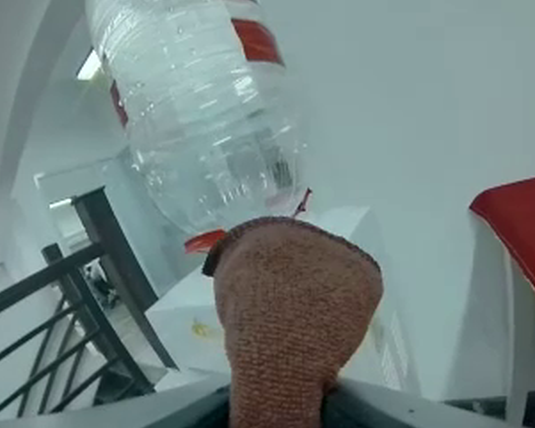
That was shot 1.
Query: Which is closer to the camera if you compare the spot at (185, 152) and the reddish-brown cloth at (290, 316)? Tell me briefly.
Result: The nearer one is the reddish-brown cloth at (290, 316).
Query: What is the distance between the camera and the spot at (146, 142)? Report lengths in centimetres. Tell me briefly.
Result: The spot at (146, 142) sits about 29.8 cm away.
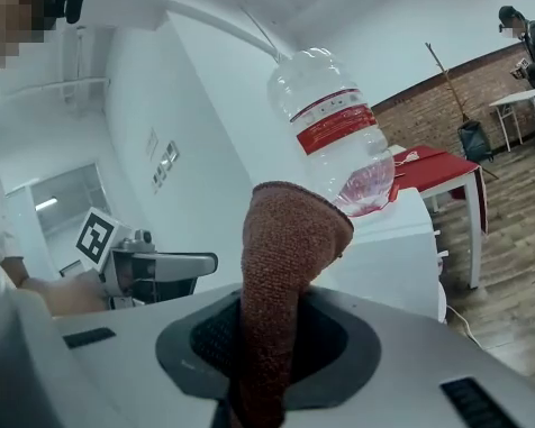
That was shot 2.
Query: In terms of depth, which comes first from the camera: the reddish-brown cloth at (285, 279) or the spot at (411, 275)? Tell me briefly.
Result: I'd say the reddish-brown cloth at (285, 279).
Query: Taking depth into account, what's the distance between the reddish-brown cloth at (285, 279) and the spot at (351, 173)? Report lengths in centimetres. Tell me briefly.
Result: Just about 34.3 cm.
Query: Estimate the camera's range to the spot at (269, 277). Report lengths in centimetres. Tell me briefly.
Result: Approximately 7.9 cm.
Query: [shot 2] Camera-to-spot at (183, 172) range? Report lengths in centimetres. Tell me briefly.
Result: About 81.8 cm from the camera.
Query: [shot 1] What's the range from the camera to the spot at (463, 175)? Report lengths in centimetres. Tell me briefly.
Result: About 49.0 cm.
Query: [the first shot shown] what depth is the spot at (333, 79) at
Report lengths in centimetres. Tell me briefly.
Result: Maybe 57.3 cm.
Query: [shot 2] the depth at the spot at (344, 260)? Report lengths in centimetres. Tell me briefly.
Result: Estimated at 40.0 cm.
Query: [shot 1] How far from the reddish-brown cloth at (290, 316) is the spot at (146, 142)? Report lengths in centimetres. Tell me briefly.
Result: Straight line: 29.3 cm.
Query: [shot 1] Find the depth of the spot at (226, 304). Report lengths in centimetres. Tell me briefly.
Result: Around 8.3 cm.
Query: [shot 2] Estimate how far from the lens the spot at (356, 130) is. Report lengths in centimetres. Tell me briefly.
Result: I'd say 31.5 cm.
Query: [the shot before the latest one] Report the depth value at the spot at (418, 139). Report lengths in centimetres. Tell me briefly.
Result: 52.0 cm, roughly.
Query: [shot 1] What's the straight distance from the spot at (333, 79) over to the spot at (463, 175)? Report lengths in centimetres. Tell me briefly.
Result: approx 35.5 cm
